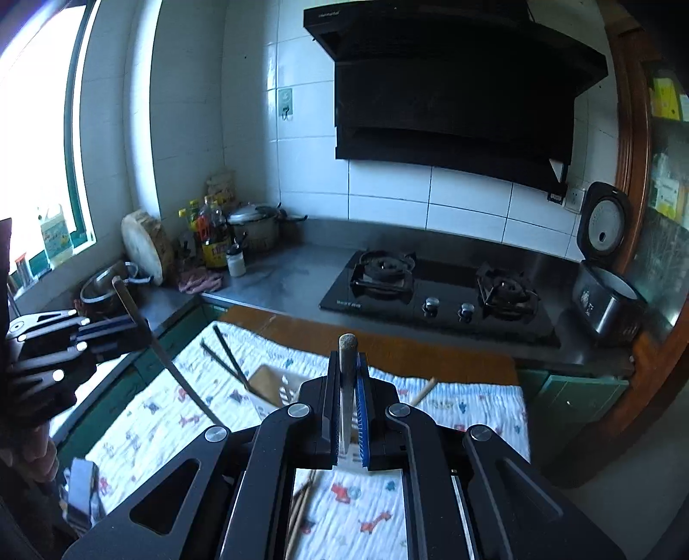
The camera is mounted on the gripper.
Q: Camera-to-round wooden board at pixel x=142, y=246 range?
A: 755 millimeters
Q: Estimate how far the surface at x=327, y=297 lies from the gas hob at pixel x=439, y=297 in the physical scene.
A: 350 millimeters
Q: the gas hob at pixel x=439, y=297 or the white holder at pixel x=275, y=388 nearer to camera
A: The white holder
Q: Which object, the surface at x=328, y=199 or the range hood at pixel x=452, y=95, has more distance to the camera?
A: The surface at x=328, y=199
Q: Compare the depth of the surface at x=262, y=386 and the pot at pixel x=254, y=228; which is closer to the camera?
A: The surface at x=262, y=386
Q: The surface at x=277, y=171 and the surface at x=378, y=259: which of them is farther from the lens?
A: The surface at x=277, y=171
Q: So how far away from us is the steel counter at pixel x=275, y=276 in this picture?
A: 922 millimeters
